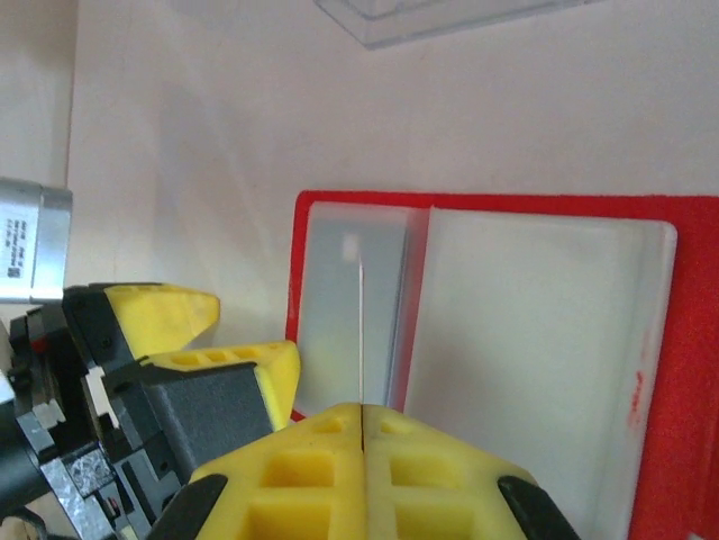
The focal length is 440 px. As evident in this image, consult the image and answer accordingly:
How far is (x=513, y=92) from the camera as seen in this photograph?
0.462ft

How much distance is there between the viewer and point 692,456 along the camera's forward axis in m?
0.103

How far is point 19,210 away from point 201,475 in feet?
0.449

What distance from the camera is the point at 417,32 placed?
0.169 meters

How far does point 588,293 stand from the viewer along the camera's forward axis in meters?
0.122

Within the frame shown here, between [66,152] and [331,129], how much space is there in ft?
1.760

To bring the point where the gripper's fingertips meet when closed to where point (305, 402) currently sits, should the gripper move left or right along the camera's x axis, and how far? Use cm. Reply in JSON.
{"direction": "left", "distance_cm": 2.6}

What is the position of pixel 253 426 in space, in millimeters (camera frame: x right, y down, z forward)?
(-38, 57, 161)

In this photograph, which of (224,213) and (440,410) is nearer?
(440,410)

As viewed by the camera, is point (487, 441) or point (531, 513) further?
point (487, 441)

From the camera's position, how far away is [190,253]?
298mm

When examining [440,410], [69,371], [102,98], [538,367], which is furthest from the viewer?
[102,98]

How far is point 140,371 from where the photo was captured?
14.9 cm

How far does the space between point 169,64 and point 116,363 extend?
23.0 cm

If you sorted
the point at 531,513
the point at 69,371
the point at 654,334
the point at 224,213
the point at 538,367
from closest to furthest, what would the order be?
the point at 531,513, the point at 654,334, the point at 538,367, the point at 69,371, the point at 224,213

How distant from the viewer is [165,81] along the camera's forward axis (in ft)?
1.119

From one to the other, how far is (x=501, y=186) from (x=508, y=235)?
1.7cm

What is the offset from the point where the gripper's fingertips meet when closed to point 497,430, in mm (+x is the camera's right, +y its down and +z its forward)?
(43, 18, 47)

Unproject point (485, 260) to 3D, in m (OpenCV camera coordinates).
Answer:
(0.042, -0.003, 0.145)

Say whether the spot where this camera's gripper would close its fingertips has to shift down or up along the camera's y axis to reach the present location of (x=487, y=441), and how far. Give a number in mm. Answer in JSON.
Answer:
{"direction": "down", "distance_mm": 22}

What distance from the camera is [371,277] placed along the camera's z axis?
0.179m

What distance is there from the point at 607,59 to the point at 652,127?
0.080 feet

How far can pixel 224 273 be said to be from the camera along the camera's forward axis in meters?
0.265

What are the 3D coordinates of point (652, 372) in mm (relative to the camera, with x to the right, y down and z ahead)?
(74, 26, 110)

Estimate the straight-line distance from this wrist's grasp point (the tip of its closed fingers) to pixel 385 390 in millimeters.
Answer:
80

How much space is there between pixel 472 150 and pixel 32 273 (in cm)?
16.2

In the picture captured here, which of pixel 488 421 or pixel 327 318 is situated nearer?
pixel 488 421
